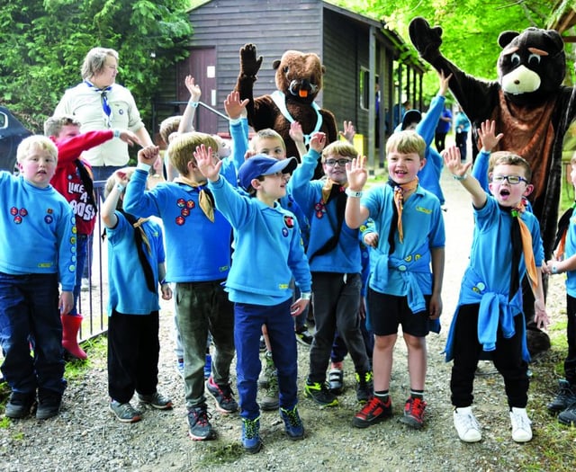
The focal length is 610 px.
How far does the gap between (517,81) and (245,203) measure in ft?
7.32

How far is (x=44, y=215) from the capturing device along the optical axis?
3480 mm

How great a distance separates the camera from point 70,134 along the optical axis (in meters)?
4.11

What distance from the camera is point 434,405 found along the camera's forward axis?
12.0 ft

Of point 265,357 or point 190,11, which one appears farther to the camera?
point 190,11

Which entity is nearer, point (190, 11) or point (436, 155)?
point (436, 155)

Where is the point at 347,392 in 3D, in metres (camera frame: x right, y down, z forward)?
(0.38, 0.98, 3.84)

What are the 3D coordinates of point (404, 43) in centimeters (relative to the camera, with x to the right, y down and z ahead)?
(331, -548, 1739)

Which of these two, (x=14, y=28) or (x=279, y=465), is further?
(x=14, y=28)

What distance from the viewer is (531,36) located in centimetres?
419

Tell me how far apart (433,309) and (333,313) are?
59 centimetres

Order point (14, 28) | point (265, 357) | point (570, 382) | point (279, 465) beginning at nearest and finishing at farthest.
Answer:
point (279, 465)
point (570, 382)
point (265, 357)
point (14, 28)

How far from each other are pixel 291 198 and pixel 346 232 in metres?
0.39

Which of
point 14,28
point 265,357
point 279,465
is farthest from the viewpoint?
point 14,28

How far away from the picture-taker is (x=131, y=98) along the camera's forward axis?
5.52 metres

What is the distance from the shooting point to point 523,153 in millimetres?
4160

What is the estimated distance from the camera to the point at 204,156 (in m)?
2.75

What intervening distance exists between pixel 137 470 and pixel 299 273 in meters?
1.27

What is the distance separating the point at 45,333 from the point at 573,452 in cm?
293

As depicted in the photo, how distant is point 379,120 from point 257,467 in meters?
17.6

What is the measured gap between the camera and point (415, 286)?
327 centimetres

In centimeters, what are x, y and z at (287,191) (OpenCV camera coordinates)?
(0, -26, 365)

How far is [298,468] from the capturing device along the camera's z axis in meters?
2.97
